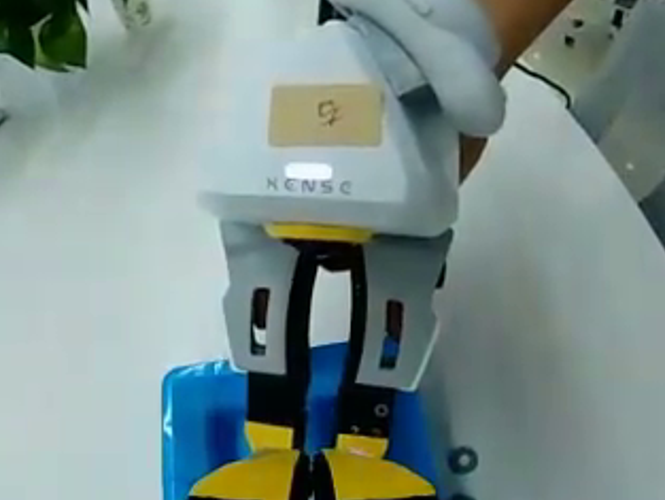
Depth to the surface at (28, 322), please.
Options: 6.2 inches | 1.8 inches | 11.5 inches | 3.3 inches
11.5 inches
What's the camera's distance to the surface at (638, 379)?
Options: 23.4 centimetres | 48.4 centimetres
23.4 centimetres
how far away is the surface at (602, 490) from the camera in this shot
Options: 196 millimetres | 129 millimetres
196 millimetres
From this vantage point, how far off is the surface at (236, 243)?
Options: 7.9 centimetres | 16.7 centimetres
16.7 centimetres
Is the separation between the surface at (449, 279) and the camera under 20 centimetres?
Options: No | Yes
No
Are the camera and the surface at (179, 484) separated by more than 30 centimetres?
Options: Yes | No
No
